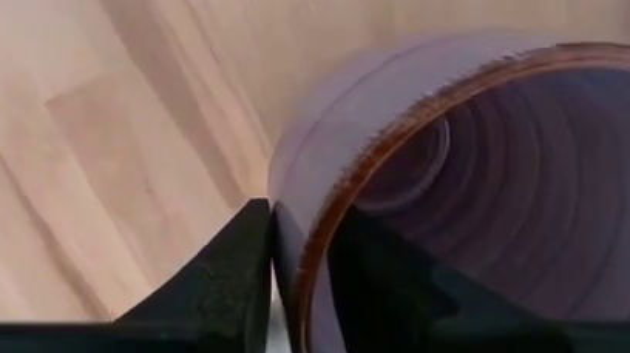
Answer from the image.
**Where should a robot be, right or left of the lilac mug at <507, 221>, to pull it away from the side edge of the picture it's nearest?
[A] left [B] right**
A

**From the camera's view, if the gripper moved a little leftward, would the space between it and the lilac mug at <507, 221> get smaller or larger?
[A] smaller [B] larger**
B

